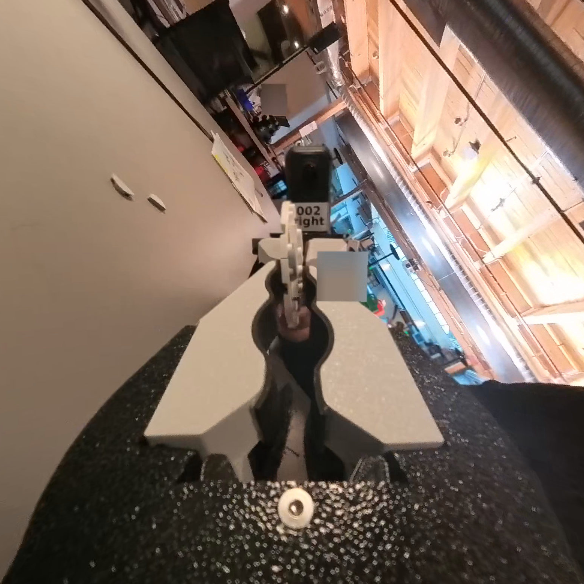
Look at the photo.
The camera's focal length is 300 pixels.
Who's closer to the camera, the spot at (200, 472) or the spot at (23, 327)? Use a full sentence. Between the spot at (200, 472) and the spot at (23, 327), the one closer to the camera is the spot at (200, 472).
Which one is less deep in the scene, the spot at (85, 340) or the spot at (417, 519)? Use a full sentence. Comparing the spot at (85, 340) and the spot at (417, 519), the smaller distance from the camera belongs to the spot at (417, 519).
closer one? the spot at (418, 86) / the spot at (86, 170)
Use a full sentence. Measured from the camera, the closer of the spot at (418, 86) and the spot at (86, 170) is the spot at (86, 170).
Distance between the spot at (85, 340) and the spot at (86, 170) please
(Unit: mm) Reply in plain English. Straight-line distance, the spot at (85, 340) to the spot at (86, 170): 114 millimetres.
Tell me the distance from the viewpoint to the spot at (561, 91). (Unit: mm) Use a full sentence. Looking through the camera, the spot at (561, 91) is about 2060 millimetres away.
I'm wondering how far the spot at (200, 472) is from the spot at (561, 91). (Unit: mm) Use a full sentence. The spot at (200, 472) lies at a distance from the spot at (561, 91) of about 3039 millimetres.
